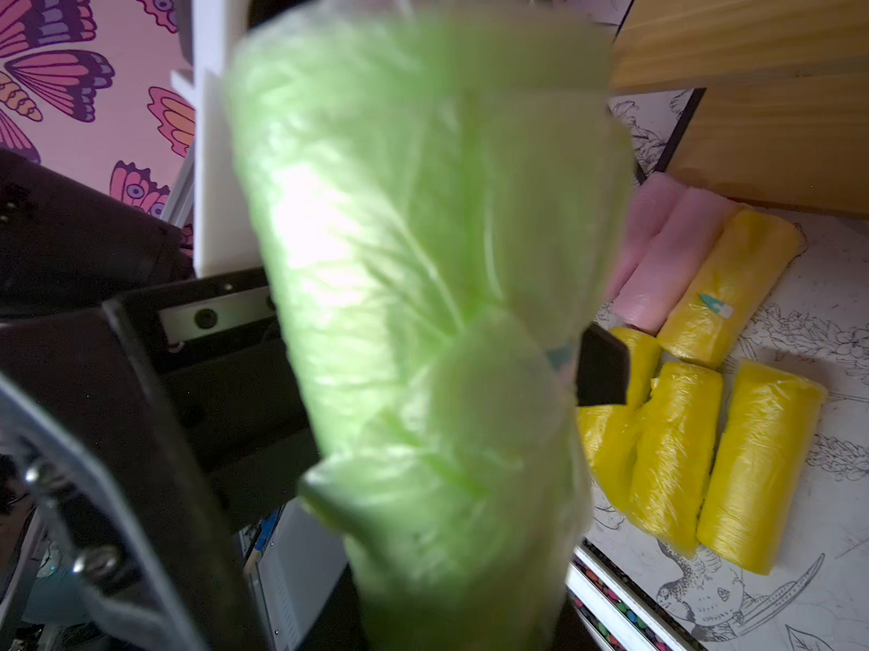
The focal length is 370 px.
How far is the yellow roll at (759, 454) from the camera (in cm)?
26.4
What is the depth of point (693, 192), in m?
0.36
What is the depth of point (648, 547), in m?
0.35
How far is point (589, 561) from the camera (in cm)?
37.8
